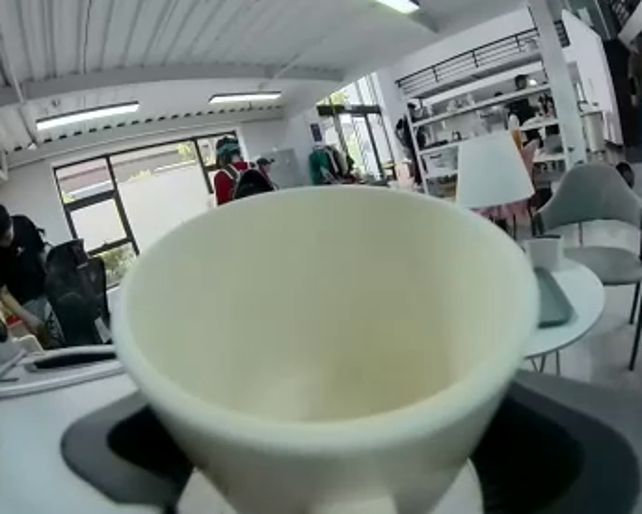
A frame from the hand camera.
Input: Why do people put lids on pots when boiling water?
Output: A lid traps heat and steam, so the water boils faster.
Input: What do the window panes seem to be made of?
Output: Glass
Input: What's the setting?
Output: A bright indoor workspace or café-like room
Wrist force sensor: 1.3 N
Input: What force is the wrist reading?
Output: 1.3 N
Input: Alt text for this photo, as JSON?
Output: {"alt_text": "A pale, empty cup-shaped object close to the camera, with people, chairs and shelves in a bright room behind it"}
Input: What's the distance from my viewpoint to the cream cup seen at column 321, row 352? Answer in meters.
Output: 0.12m
